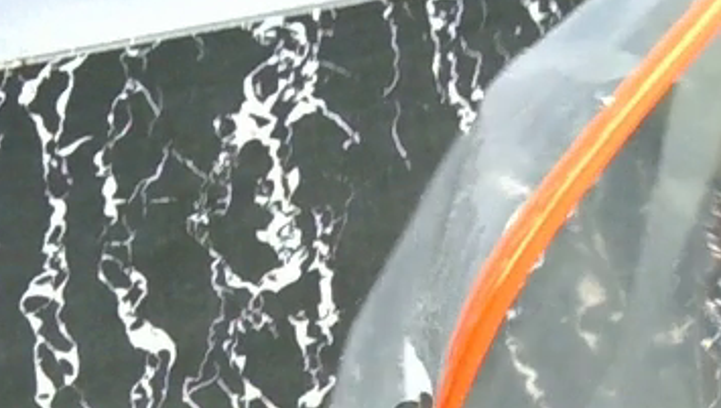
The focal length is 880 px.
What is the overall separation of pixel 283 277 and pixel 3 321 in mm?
165

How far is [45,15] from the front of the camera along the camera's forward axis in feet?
2.114

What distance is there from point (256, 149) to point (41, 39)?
194 millimetres

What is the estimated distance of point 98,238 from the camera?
1.781 ft

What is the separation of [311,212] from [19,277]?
177 mm

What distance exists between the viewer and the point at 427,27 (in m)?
0.598

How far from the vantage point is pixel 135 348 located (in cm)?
49.5

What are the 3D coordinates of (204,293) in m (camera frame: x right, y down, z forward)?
(-0.087, 0.052, 0.508)

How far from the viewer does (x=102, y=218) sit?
21.74 inches

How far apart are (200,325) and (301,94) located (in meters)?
0.171

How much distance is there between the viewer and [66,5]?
25.24 inches

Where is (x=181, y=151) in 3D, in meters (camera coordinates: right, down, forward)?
(-0.110, -0.031, 0.572)

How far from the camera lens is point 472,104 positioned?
55.5cm

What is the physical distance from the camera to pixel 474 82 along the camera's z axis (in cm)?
56.4

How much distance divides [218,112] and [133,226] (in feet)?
0.310

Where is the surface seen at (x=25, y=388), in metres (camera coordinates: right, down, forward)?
(-0.183, 0.103, 0.492)

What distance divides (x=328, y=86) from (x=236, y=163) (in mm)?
79

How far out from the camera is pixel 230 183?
551 millimetres
